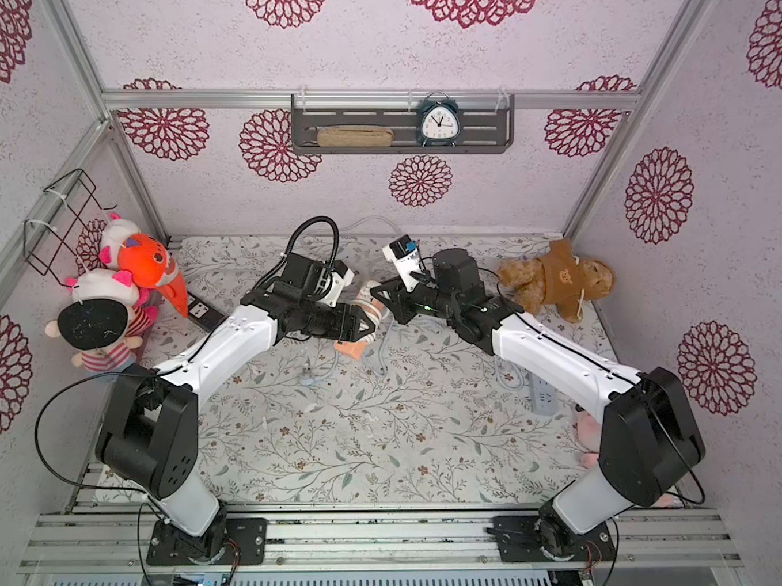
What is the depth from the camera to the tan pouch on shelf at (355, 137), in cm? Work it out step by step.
Physical size ≈ 16.1 cm
Opposite edges: (317, 137), (393, 137)
Size in pixels = 393 - 317 = 76 px
Focal length ≈ 430 px
Depth = focal length · physical size / size in pixels = 430 · 16.1 / 76 = 91.1 cm
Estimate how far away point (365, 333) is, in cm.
82.1
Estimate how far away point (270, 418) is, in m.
0.904
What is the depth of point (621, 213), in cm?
105.8
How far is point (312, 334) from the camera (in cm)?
76.7
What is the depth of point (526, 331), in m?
0.582
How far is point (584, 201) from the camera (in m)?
1.168
